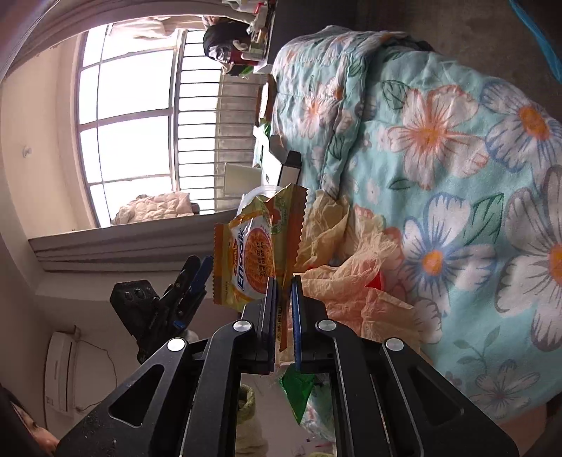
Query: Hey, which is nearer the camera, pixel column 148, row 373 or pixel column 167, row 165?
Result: pixel column 148, row 373
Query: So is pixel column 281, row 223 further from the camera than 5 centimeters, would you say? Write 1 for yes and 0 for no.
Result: 1
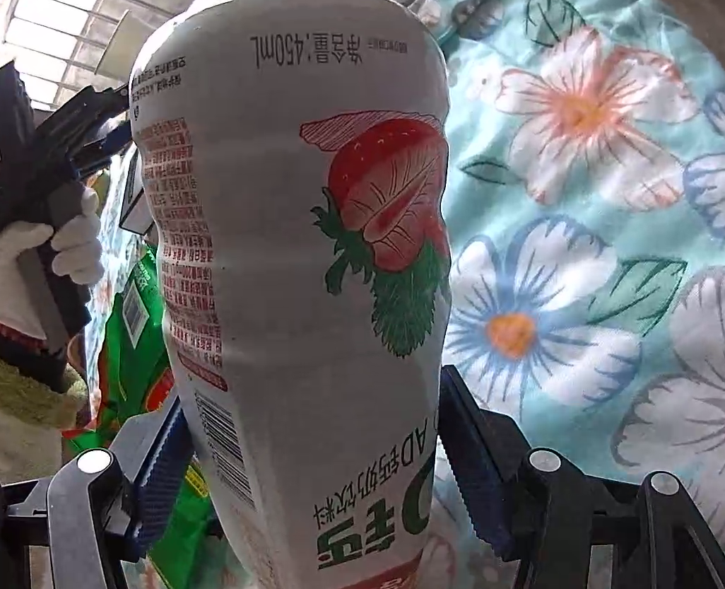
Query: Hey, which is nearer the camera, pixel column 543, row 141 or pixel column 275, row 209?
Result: pixel column 275, row 209
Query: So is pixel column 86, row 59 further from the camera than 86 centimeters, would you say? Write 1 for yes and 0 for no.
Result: 1
